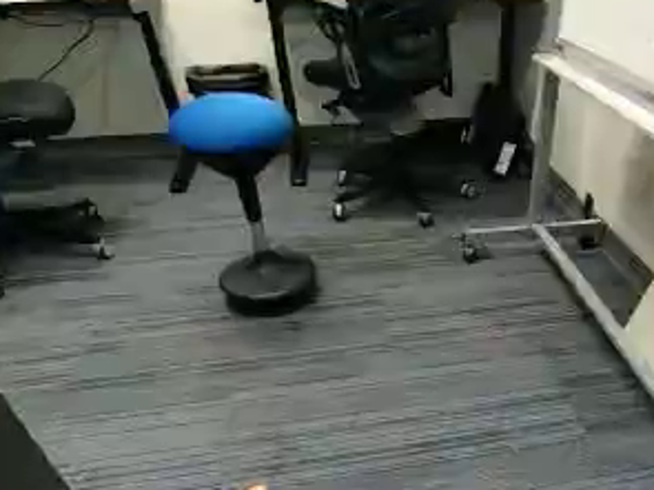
- Now find how far the spot at pixel (60, 1) is from the carpet near (391, 402). [feet]
- about 6.5 ft
- What distance separates the spot at pixel (395, 89) from the camera? [feet]
- about 7.4 ft
- How far back from the lens is the carpet near (391, 402)? [feet]
- about 4.5 ft
- What's the spatial distance between the spot at pixel (114, 420) and the spot at pixel (468, 96)? [feet]
- about 8.3 ft
- which of the spot at pixel (468, 96) and the spot at pixel (60, 1) does the camera see from farther away
- the spot at pixel (468, 96)
